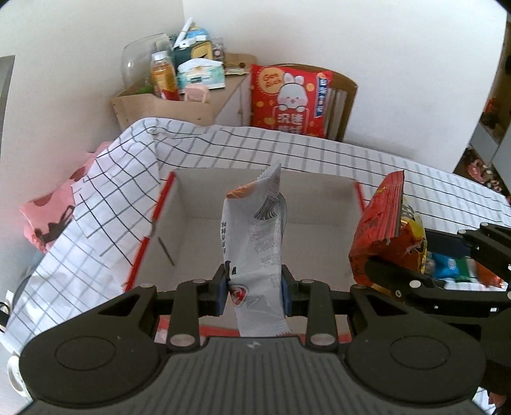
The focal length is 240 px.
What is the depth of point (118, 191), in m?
0.423
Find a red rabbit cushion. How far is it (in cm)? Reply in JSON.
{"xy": [288, 98], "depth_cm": 92.1}
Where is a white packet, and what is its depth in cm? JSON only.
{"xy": [254, 212], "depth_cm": 15.8}
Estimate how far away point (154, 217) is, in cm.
28.0
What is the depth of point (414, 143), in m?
1.056
